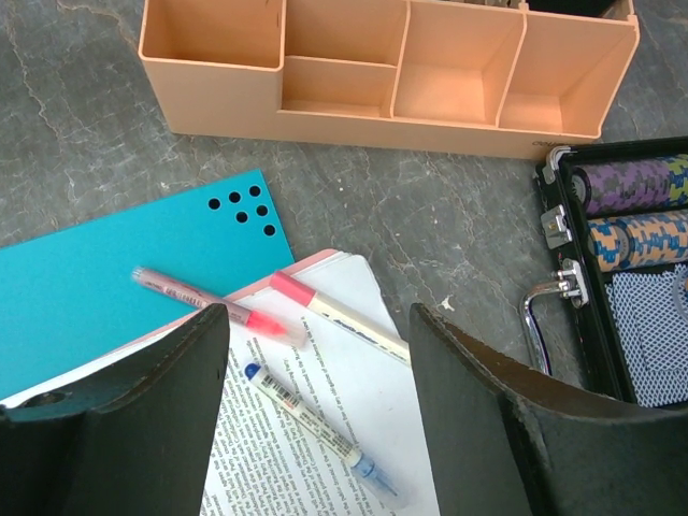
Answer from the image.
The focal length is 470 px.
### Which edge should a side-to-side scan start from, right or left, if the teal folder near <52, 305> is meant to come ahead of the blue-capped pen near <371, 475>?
left

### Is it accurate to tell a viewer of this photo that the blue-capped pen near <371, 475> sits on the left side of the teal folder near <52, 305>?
no

